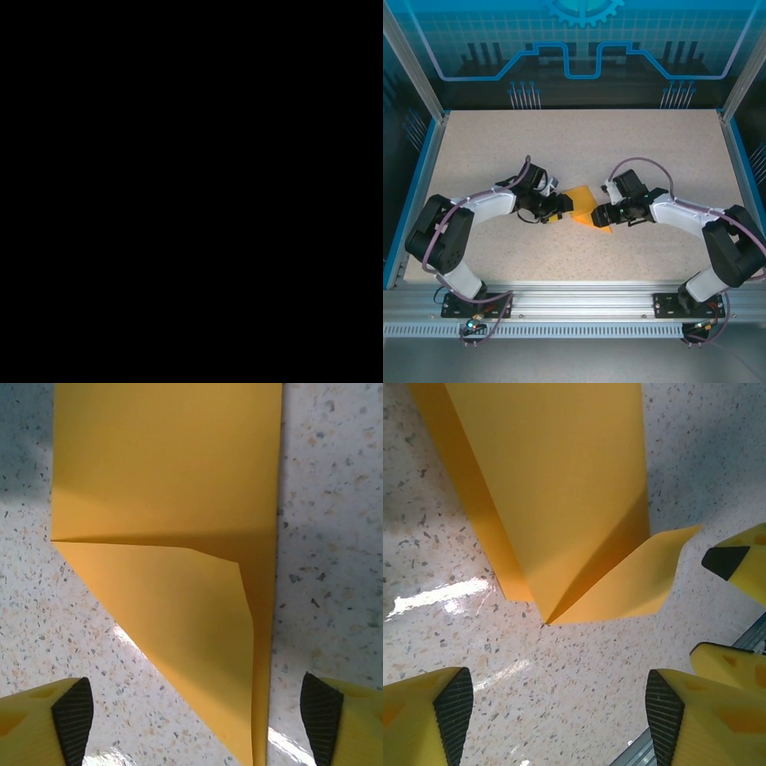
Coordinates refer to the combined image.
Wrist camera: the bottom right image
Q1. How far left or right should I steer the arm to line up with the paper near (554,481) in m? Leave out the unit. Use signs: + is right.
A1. -0.002

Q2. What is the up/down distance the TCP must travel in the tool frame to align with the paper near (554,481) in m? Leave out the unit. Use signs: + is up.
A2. 0.046

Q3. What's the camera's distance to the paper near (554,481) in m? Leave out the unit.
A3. 0.115

